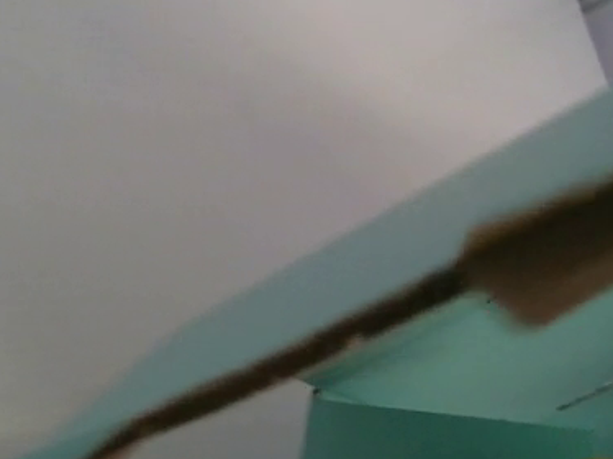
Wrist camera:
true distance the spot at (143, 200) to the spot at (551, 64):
48 cm
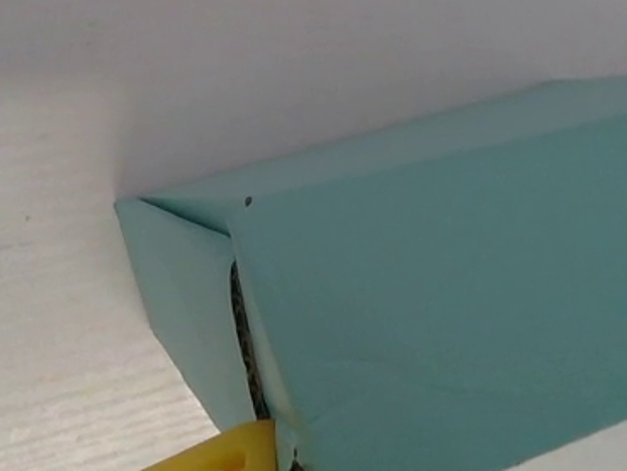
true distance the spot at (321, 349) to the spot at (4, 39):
12 cm
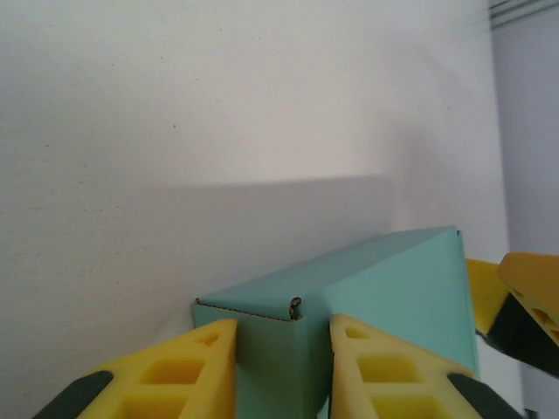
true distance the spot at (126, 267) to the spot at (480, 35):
62 cm
